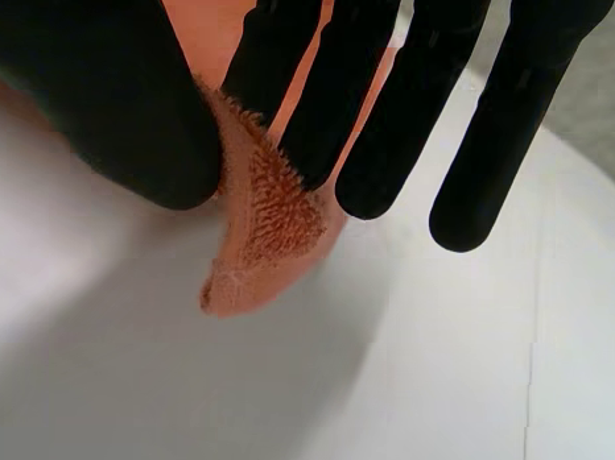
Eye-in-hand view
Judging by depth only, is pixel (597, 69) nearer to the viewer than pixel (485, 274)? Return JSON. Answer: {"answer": false}
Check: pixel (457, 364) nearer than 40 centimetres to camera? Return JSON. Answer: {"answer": true}
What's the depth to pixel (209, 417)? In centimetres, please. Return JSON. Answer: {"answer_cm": 15.5}
